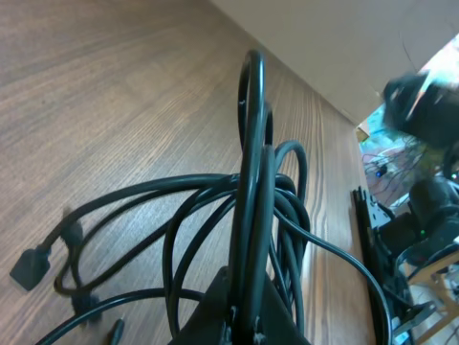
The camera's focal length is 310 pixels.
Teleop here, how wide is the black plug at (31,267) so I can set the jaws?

Roughly 0.8 inches

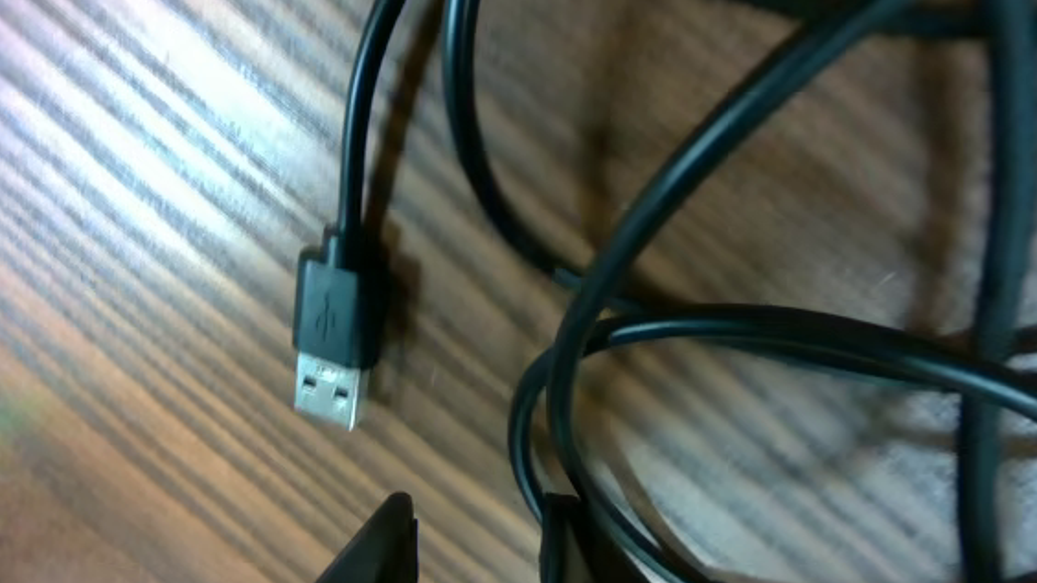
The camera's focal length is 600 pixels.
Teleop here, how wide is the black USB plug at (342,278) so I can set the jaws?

Roughly 0.6 inches

